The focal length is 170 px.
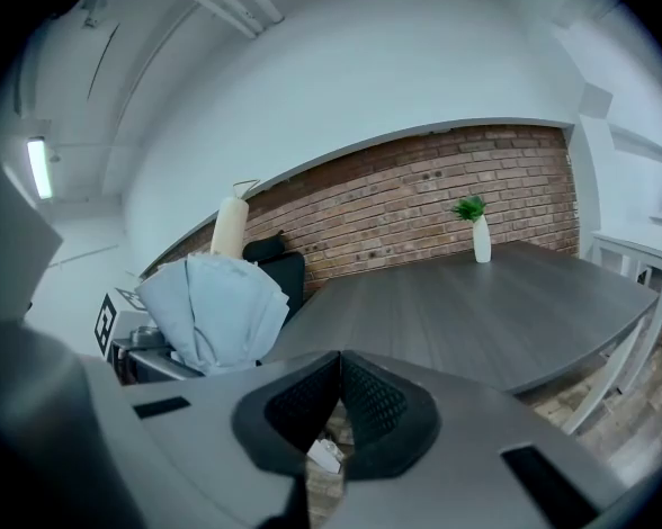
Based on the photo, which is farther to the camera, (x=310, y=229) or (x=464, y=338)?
(x=310, y=229)

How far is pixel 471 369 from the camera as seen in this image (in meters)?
0.22

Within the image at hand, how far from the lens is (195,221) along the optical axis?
1214 mm

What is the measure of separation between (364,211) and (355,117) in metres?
0.49

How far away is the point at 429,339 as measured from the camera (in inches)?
13.13

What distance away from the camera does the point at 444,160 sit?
722 millimetres

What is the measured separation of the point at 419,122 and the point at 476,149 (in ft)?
1.24

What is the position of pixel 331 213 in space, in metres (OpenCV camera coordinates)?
(0.002, -0.305, 0.994)

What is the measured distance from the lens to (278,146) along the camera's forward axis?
85.0 cm

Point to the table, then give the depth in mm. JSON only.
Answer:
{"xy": [488, 312], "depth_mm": 327}

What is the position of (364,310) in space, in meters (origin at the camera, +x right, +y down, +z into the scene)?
(0.114, 0.158, 0.569)

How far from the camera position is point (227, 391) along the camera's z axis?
2.06 inches

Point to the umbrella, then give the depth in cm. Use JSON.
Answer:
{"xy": [212, 305], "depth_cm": 11.0}

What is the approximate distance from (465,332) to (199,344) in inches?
18.02

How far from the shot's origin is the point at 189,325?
0.324ft

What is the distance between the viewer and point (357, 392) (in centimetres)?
8.1

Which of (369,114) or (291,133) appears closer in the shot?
(369,114)

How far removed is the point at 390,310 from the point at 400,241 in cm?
51.6

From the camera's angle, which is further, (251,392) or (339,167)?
(339,167)
